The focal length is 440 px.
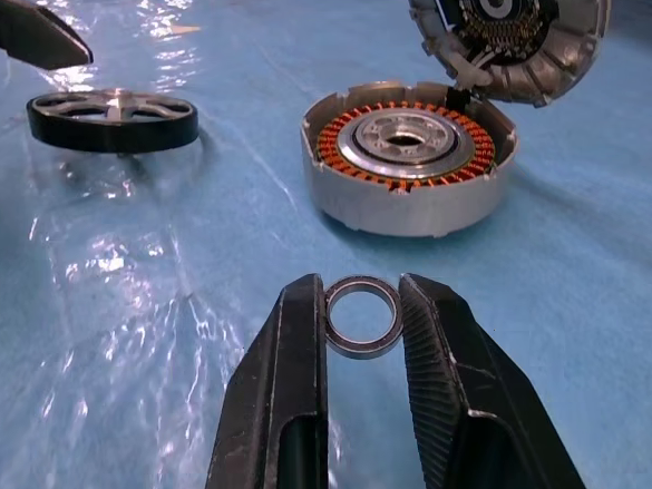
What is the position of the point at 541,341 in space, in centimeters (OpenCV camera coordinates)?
(7.2, 3.2, 14.8)

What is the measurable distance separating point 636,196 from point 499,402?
0.639ft

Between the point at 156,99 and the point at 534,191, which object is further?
the point at 156,99

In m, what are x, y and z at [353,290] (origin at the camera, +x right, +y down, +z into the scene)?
(0.007, 0.011, 0.107)

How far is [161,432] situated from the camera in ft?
0.421

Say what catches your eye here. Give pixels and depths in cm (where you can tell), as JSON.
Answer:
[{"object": "small metal ring", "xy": [365, 316]}, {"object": "housing", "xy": [410, 159], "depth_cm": 17.6}]

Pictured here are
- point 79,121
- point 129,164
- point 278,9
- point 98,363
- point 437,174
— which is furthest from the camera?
point 278,9

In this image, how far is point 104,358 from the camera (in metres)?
0.147

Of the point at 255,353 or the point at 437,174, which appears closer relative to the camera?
the point at 255,353

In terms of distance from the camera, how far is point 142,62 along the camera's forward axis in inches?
13.57

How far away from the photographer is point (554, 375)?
140mm

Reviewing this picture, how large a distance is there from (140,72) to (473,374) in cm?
34.3

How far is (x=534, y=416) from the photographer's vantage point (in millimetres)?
63

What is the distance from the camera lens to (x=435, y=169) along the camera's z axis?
6.83 inches

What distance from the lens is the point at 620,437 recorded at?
0.415 ft

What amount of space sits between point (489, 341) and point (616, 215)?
0.162 meters

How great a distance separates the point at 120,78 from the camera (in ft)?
1.056
